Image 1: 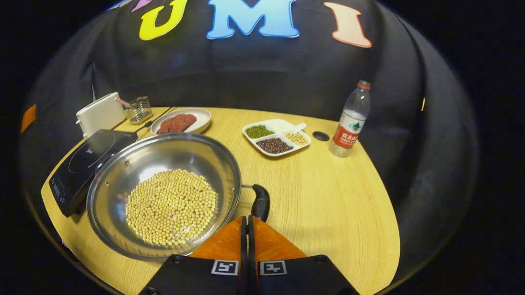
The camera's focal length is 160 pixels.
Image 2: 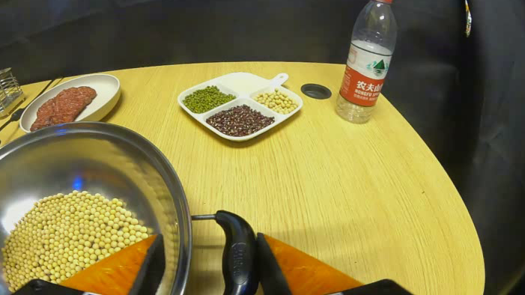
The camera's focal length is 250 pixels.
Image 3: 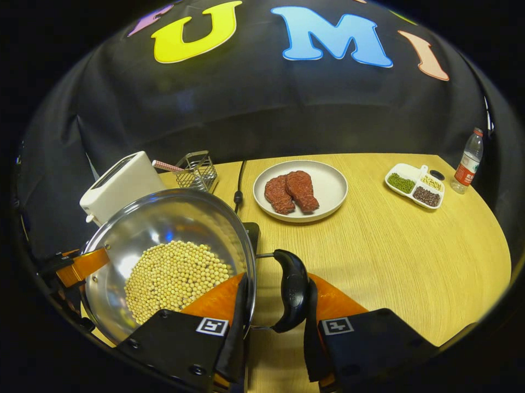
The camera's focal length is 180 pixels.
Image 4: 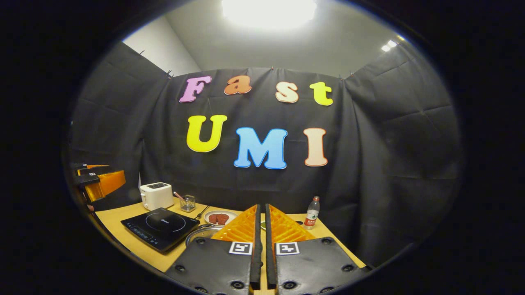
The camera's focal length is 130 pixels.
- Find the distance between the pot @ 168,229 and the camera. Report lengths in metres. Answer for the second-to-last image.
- 0.24 m
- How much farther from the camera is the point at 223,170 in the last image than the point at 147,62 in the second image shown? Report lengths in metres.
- 0.38 m
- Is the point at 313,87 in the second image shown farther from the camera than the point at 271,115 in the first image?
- no
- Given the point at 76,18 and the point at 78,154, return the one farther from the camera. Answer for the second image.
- the point at 76,18
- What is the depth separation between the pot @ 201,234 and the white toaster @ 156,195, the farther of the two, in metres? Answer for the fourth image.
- 0.14 m
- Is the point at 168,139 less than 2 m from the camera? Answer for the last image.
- yes
